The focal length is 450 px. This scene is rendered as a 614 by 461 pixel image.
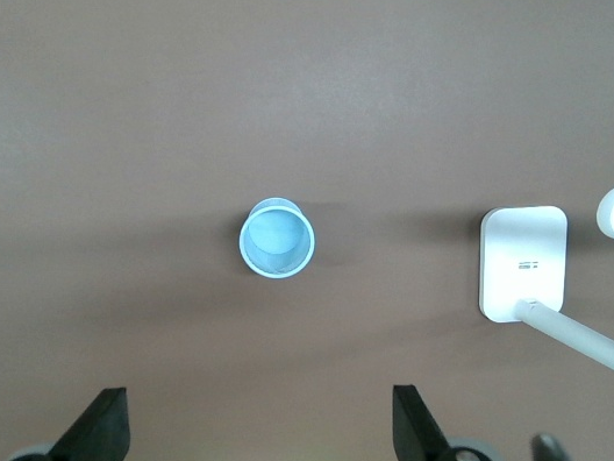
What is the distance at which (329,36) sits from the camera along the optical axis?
0.597m

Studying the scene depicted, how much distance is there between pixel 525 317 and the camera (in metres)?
0.634

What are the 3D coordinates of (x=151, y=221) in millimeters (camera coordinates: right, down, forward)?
(-217, -12, 621)

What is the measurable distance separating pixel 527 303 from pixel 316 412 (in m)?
0.347

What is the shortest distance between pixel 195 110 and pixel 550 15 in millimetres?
494

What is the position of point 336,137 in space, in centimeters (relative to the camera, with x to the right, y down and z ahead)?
(4.0, -12.7, 62.0)

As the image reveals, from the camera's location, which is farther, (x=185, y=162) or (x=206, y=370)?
(x=206, y=370)

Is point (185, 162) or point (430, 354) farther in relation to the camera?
point (430, 354)

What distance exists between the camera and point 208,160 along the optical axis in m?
0.613

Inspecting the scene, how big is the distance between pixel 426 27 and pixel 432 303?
385mm

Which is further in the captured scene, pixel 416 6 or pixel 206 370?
pixel 206 370

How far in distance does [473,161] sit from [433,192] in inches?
2.80

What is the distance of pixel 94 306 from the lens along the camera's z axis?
2.087ft

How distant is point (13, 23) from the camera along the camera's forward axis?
0.566 m

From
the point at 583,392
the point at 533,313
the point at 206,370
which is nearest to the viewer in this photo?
the point at 533,313

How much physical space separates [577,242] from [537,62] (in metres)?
0.265

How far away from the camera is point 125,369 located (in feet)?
2.149

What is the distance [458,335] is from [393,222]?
0.202m

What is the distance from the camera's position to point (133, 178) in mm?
610

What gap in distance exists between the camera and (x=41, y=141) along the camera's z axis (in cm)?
59.3

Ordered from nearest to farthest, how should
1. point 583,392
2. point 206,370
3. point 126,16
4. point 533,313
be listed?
1. point 126,16
2. point 533,313
3. point 206,370
4. point 583,392

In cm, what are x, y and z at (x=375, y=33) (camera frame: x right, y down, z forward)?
(9.0, -26.3, 60.0)

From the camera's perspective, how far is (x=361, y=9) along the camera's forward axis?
1.948 ft
